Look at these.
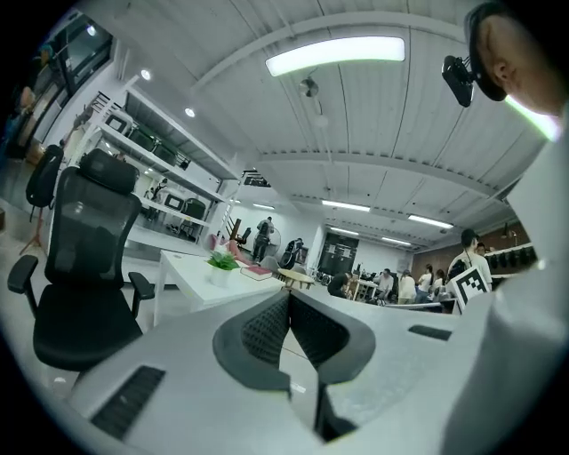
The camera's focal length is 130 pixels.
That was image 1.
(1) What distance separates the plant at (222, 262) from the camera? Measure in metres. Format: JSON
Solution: {"result_m": 0.61}
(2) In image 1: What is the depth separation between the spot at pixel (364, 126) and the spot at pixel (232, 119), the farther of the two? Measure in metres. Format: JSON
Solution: {"result_m": 0.55}
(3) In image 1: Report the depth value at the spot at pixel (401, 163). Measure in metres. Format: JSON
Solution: {"result_m": 1.63}
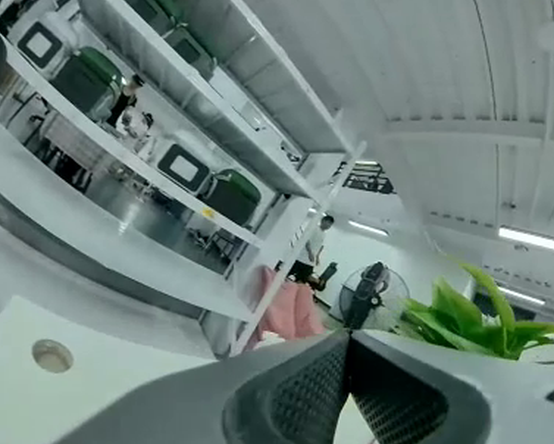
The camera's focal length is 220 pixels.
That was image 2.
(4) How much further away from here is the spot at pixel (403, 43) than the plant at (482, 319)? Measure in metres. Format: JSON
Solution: {"result_m": 1.19}
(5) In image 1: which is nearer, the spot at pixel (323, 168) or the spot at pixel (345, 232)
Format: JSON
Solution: {"result": "spot at pixel (323, 168)"}
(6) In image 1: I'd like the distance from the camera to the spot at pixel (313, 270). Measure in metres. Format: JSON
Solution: {"result_m": 5.08}
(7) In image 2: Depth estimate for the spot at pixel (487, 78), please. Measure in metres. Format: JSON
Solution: {"result_m": 1.00}
